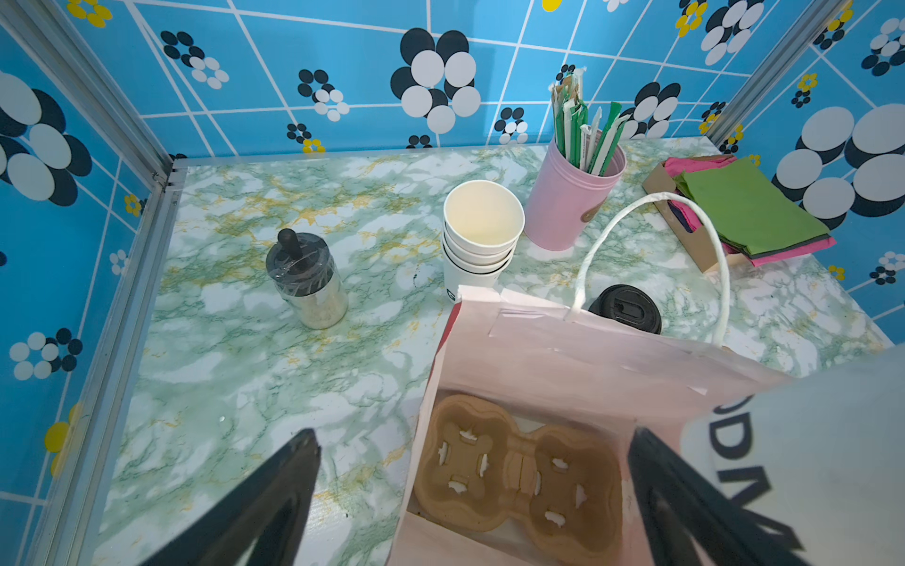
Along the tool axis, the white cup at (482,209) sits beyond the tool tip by 30cm.
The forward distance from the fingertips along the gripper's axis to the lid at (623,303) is 30cm.
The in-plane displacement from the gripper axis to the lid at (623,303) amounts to 21cm to the right and 16cm down.
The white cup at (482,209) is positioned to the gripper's right.
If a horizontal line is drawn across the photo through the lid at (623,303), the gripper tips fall below it.
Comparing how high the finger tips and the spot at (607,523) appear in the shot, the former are higher.
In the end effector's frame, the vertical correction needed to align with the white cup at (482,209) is 3cm down.
